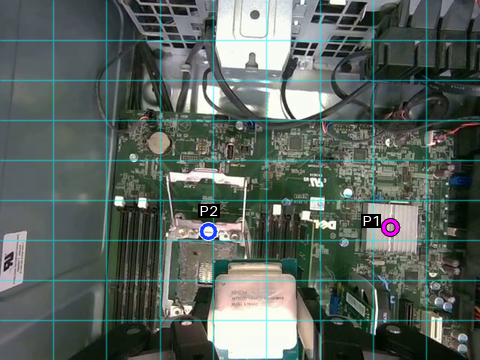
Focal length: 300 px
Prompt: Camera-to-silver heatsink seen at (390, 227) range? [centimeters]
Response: 25.4 centimeters or so.

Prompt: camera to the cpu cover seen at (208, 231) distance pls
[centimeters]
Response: Approximately 26.2 centimeters.

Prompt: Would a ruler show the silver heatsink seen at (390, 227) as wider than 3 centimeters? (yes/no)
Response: Yes

